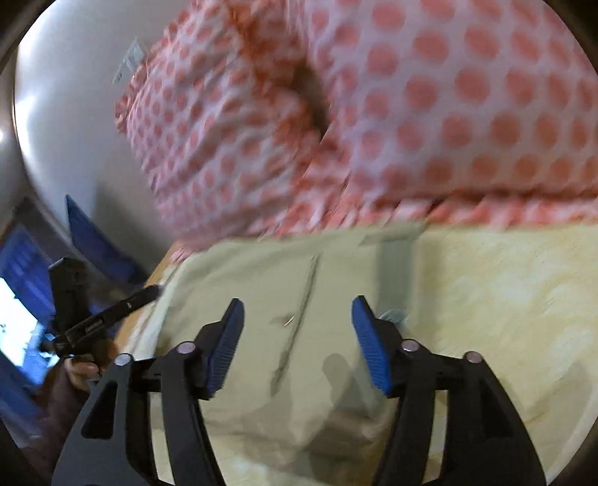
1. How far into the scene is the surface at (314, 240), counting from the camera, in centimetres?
It's 23.6 cm away.
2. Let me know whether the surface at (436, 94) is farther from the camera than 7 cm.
yes
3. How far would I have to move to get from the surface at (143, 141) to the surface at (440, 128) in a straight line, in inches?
It's about 19.8 in.
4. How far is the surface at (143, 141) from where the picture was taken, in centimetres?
About 36.6 cm from the camera.
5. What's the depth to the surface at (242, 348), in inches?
The depth is 7.9 in.
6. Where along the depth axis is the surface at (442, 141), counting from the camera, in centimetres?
I'd say 15.5 cm.
